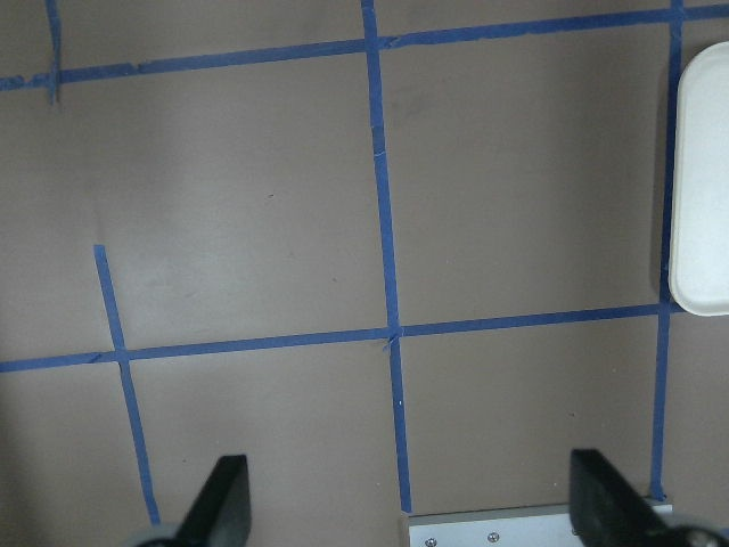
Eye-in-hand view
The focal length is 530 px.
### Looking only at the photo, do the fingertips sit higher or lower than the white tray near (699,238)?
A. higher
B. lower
B

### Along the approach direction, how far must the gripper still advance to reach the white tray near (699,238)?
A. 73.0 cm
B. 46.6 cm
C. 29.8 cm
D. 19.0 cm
C

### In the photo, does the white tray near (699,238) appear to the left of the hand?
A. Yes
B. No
B

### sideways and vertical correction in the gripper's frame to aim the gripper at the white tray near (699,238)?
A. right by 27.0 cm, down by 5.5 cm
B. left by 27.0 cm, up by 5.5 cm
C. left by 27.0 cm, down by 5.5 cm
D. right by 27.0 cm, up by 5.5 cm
D

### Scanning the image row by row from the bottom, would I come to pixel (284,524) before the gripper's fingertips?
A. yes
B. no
A

